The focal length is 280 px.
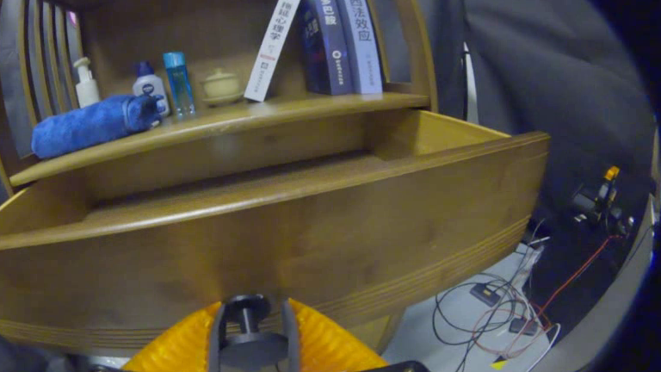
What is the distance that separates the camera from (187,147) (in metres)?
0.369

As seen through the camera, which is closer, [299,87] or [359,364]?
[359,364]

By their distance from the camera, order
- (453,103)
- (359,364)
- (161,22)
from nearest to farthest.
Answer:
(359,364) → (161,22) → (453,103)

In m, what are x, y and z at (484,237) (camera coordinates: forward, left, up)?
(0.189, -0.120, -0.041)

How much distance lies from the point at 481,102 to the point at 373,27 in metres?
0.863

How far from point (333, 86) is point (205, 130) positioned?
229 millimetres

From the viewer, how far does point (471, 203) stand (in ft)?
0.560

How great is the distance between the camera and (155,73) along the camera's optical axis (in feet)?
1.536

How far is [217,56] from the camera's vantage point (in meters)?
0.510

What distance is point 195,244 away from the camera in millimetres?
118

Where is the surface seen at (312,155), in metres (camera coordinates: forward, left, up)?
(0.445, 0.027, 0.055)

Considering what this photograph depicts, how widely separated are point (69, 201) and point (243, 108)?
0.998ft

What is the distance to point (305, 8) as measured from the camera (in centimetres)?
39.3

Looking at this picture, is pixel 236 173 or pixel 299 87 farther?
pixel 299 87

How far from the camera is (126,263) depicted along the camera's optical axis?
10.9 cm

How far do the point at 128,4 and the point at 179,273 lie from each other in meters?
0.664

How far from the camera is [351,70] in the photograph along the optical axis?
0.396 meters
